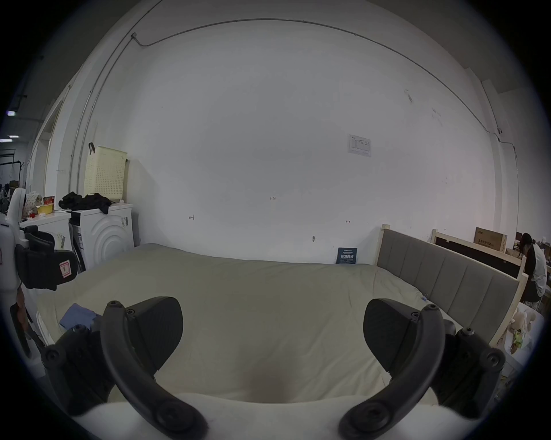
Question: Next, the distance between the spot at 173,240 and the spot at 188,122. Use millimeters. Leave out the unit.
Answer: 1028

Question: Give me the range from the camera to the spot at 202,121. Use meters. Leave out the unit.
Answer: 1.104

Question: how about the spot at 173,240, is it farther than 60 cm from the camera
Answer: yes

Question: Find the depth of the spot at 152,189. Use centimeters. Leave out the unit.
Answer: 117.0

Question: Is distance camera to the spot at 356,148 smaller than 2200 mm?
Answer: yes

